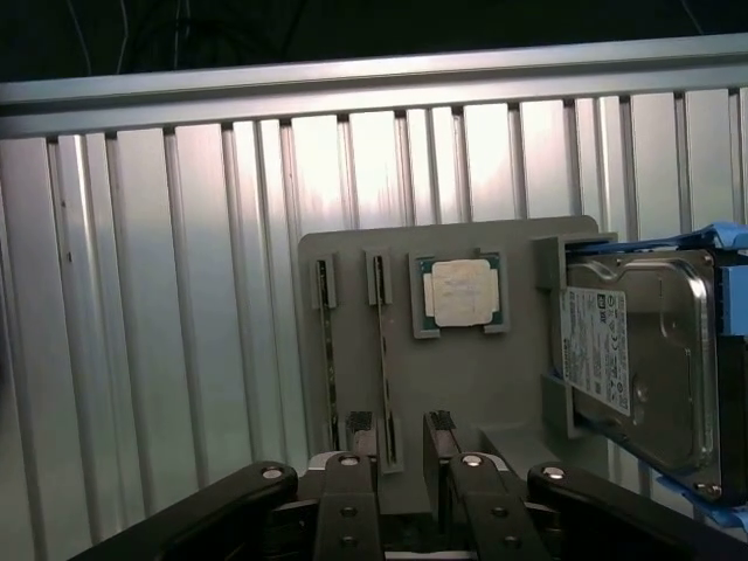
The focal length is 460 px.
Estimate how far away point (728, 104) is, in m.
0.325
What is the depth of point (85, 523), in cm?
31.9
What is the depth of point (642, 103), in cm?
32.3
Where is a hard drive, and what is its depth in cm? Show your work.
Pixel: (658, 380)
Opposite edges: (652, 251), (655, 467)
Size in pixels = √((655 − 652)² + (467 − 251)²) = 216 px
Actual size ≈ 9.8 cm
Distance = focal length × actual size ÷ size in pixels = 460 × 9.8 ÷ 216 = 20.9 cm
